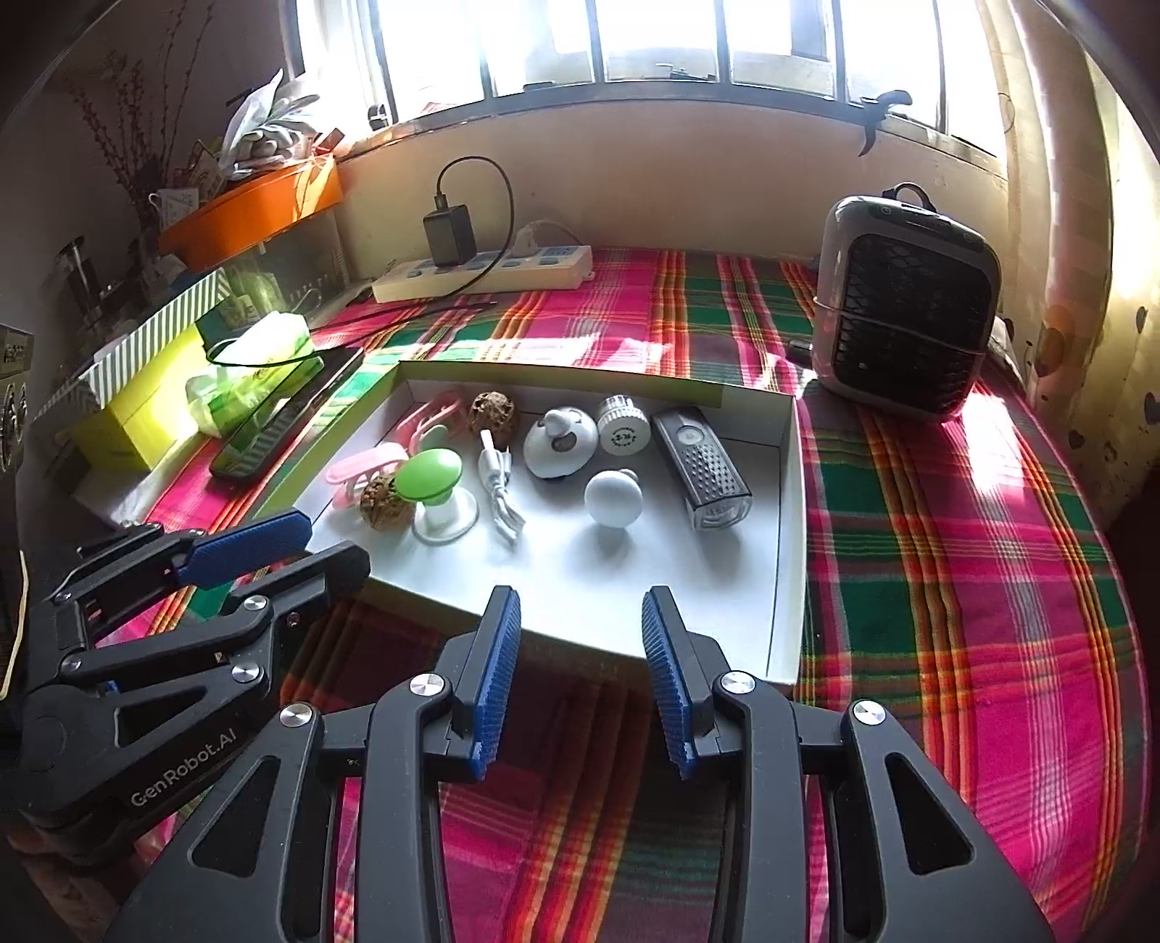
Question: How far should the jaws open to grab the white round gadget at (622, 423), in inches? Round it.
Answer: 1 inch

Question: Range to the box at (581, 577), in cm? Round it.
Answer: 18 centimetres

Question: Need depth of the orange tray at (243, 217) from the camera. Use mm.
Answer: 324 millimetres

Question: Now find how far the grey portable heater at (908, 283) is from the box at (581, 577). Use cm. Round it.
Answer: 23 centimetres

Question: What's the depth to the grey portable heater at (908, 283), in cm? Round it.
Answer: 17 centimetres

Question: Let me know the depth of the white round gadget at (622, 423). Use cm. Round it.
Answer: 21 centimetres

